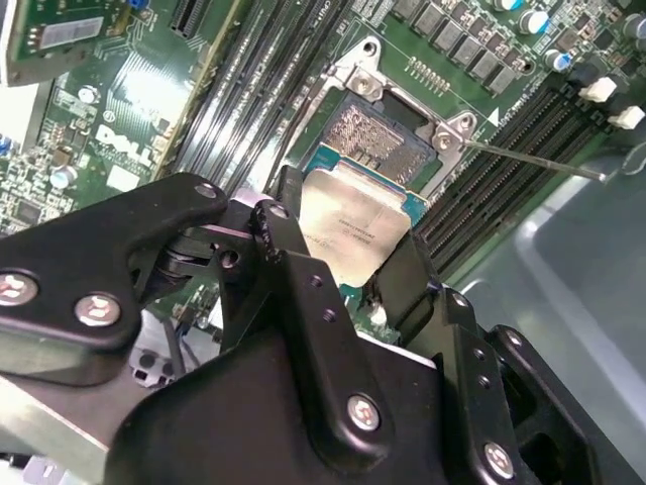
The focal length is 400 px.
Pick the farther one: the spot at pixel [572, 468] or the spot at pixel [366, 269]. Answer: The spot at pixel [366, 269].
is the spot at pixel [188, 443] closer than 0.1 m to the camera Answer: Yep.
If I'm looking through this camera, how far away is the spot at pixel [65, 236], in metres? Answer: 0.069 m.
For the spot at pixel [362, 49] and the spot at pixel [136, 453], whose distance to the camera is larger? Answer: The spot at pixel [362, 49].
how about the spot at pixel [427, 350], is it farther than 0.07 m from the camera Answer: Yep.
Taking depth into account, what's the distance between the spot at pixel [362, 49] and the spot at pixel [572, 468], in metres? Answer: 0.158 m.
